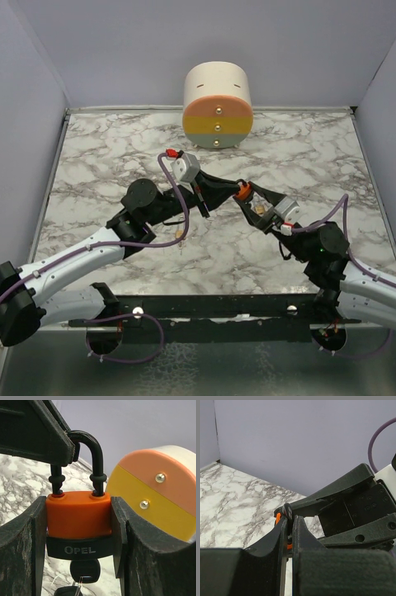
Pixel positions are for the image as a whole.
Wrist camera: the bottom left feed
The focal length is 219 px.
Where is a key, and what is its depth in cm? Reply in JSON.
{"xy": [81, 567], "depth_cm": 14.6}
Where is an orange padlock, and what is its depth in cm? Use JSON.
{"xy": [78, 515], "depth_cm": 13.4}
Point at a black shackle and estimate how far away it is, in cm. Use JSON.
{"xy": [96, 454], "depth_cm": 13.1}
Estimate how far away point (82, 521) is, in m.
0.135
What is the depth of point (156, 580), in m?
0.058
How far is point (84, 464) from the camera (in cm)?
87.7
